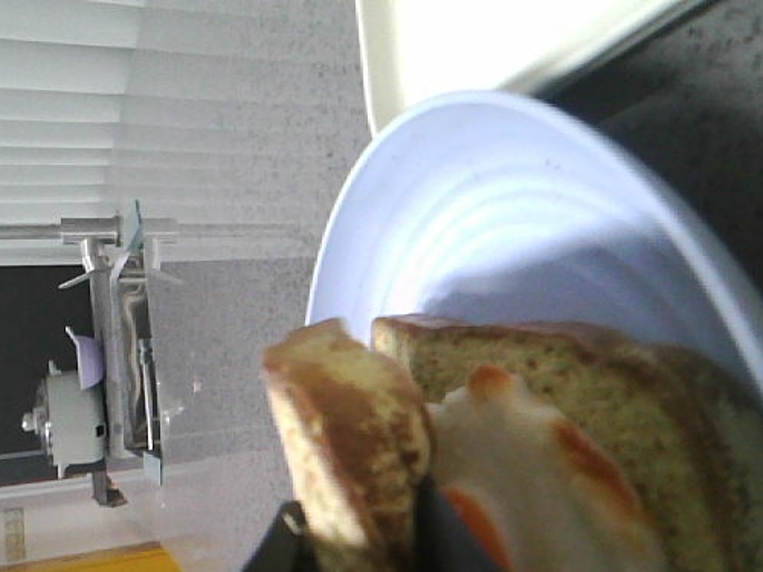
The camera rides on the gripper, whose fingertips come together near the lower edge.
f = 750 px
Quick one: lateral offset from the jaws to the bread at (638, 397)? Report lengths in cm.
right by 4.6 centimetres
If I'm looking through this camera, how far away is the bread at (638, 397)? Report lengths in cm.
13.0 centimetres
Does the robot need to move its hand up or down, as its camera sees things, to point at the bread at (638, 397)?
up
